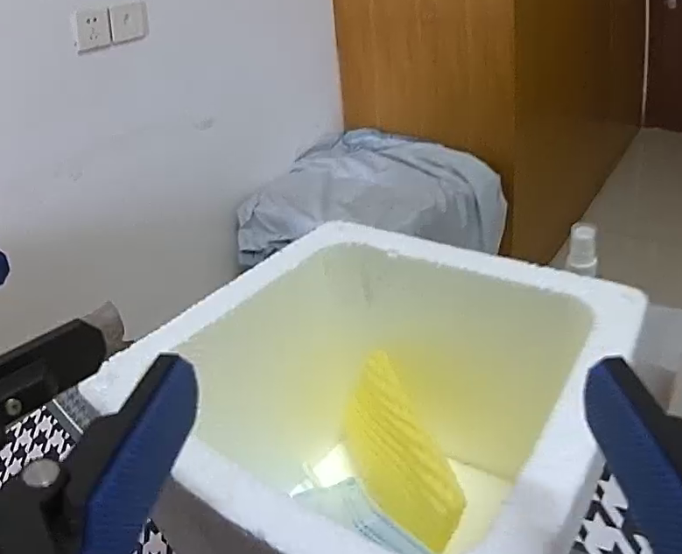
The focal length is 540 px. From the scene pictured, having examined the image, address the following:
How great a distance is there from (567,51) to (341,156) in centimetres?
85.9

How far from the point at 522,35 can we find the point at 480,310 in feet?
4.10

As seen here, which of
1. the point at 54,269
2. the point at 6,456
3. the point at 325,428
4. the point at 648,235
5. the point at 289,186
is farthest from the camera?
the point at 648,235

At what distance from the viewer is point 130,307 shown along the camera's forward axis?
4.124 feet

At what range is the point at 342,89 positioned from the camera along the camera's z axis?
64.29 inches

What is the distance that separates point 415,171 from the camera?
1392 millimetres

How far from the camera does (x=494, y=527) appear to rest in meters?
0.13

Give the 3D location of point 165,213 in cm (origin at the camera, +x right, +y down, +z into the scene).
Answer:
(-43.3, -14.7, 127.0)

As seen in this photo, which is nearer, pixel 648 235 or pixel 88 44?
pixel 88 44

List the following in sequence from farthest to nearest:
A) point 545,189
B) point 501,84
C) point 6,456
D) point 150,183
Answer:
point 545,189 → point 501,84 → point 150,183 → point 6,456

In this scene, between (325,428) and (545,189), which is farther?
(545,189)

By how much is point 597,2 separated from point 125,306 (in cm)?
203.3

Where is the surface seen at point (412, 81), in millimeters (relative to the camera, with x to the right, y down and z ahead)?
(203, -561, 1466)

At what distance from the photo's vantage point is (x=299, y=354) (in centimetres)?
28.5

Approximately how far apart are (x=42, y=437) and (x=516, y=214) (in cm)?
137.9

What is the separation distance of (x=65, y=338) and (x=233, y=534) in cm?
7.8

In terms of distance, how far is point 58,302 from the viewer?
109.6 cm

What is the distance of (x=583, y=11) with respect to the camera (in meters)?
1.65

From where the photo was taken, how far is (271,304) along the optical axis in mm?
261

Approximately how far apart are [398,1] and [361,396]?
135.2cm

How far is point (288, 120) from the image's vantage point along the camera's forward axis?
149.7cm

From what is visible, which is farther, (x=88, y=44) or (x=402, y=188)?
(x=402, y=188)

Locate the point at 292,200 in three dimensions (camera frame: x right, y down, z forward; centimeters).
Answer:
(-12.4, -19.4, 136.7)
